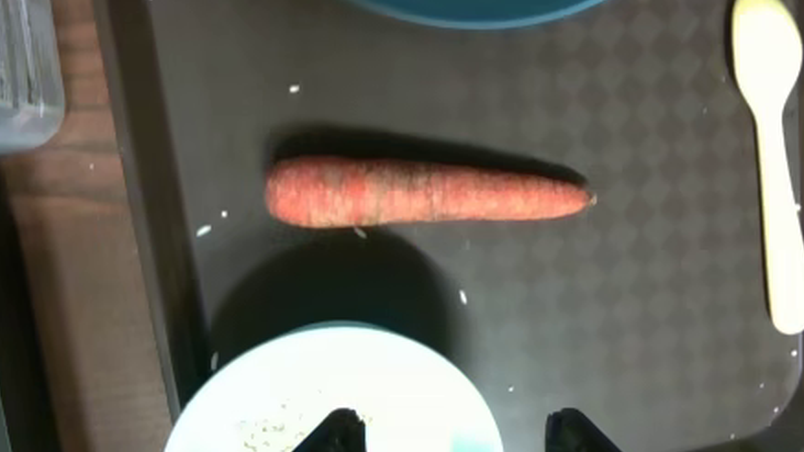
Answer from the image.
longest dimension the carrot
[inches] No need to be exact.
Answer:
5 in
what is distance of the carrot to the camera
[inches] No need to be exact.
Answer:
9 in
How far is the dark brown serving tray from me, looking through this camera (inches)? No need to be exact.
Answer:
11 in
How wide must the gripper open to fit around the carrot (inches)? No need to be exact.
Answer:
1 in
